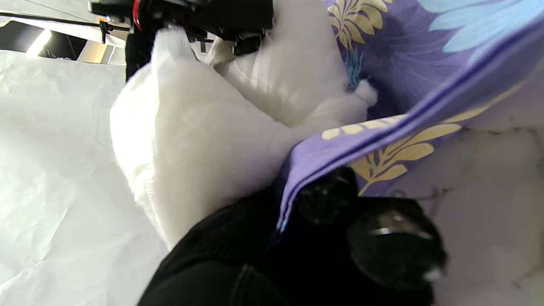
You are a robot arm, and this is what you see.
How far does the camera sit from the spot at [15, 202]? 479 millimeters
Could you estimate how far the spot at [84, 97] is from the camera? 659 millimeters
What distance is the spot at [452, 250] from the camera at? 125 millimeters
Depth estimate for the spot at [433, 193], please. 136 millimeters
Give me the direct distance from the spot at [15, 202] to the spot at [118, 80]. 407 millimeters
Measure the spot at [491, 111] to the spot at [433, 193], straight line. 51 millimeters
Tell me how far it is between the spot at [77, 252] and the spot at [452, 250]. 613 millimeters
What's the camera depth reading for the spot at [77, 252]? 469 millimeters
